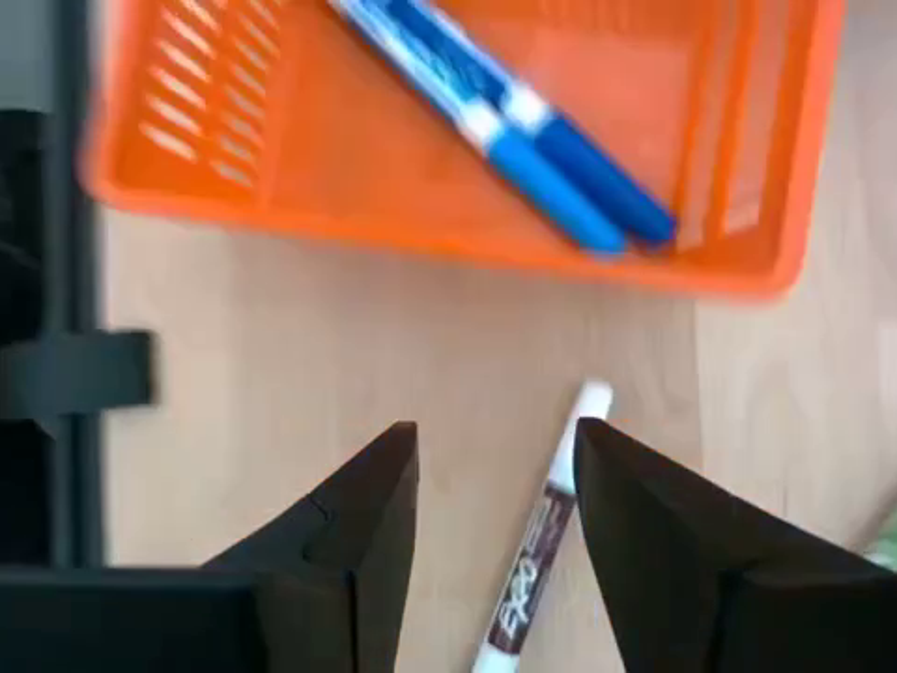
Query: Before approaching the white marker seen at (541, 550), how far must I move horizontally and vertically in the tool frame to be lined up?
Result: Right 2.0 cm, down 5.9 cm
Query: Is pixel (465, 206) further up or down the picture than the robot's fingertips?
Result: Up
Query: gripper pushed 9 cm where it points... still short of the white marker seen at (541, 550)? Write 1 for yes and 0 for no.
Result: 0
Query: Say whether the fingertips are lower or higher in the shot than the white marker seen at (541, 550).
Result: Higher
